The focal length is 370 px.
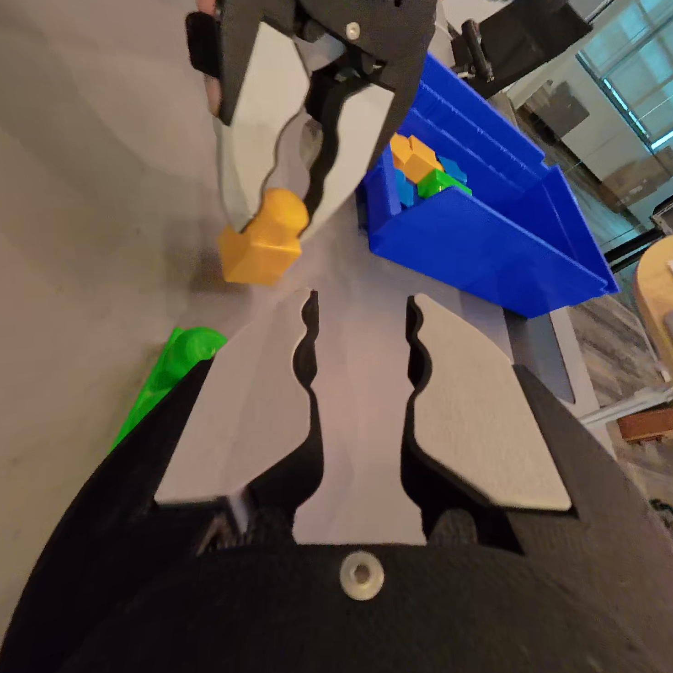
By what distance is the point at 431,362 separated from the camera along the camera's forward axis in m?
0.093

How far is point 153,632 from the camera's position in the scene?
49mm

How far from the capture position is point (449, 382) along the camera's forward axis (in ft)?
0.285

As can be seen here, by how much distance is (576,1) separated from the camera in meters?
1.300

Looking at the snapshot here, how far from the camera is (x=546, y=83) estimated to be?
4.227 m

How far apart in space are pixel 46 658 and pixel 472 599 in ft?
0.177

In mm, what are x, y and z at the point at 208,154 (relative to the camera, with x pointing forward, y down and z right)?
(275, -137, -94)

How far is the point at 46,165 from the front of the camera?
20.7 cm

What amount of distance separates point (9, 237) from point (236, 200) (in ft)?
0.353

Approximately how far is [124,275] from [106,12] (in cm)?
22.7

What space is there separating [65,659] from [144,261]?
0.653ft

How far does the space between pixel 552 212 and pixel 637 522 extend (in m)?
0.513

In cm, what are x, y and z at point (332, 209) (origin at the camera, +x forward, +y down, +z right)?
(20.6, -7.3, -0.1)

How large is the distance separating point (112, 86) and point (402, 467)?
1.013 ft

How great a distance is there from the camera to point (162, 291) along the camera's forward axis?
214mm

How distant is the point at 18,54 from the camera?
22.3 centimetres

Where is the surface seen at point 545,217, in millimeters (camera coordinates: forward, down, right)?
(474, -162, 286)

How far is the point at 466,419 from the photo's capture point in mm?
78
